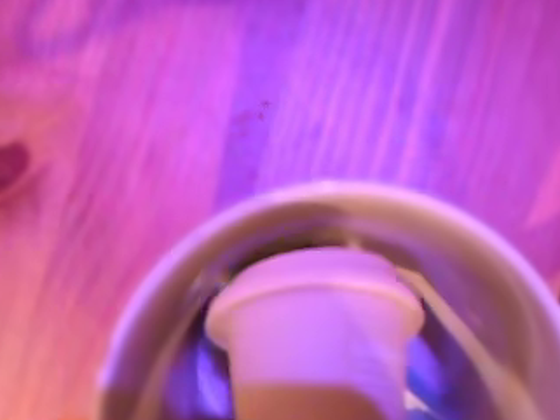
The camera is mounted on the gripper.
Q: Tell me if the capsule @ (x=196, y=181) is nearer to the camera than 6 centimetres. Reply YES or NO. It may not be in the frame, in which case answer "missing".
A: missing
